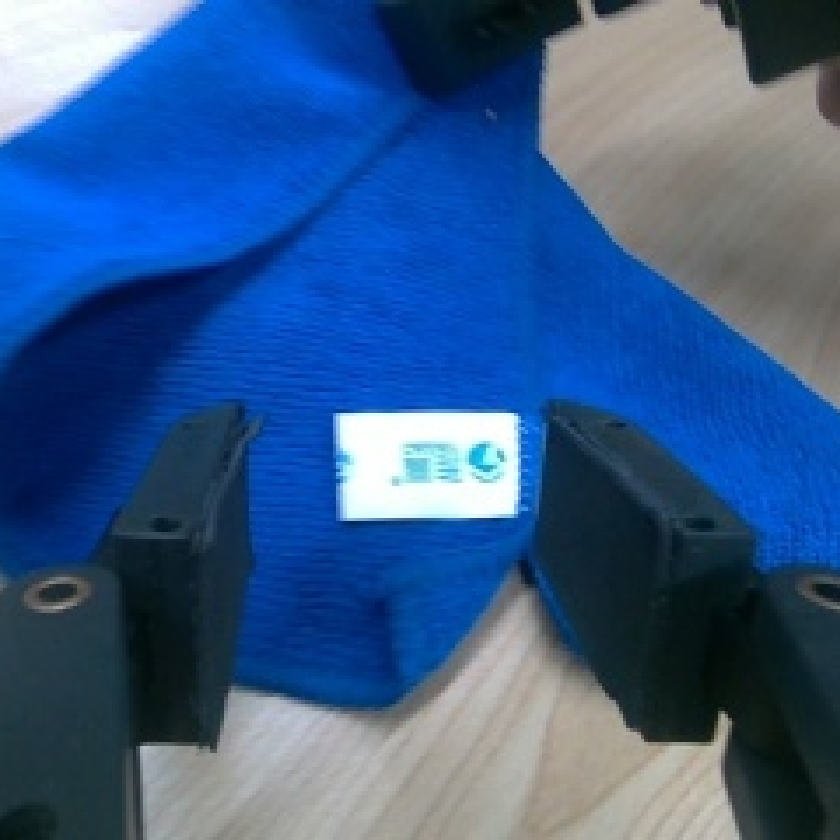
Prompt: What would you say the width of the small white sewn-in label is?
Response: 1.9 cm

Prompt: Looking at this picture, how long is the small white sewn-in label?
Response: 3.5 cm

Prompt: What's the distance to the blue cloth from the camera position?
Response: 16.1 cm

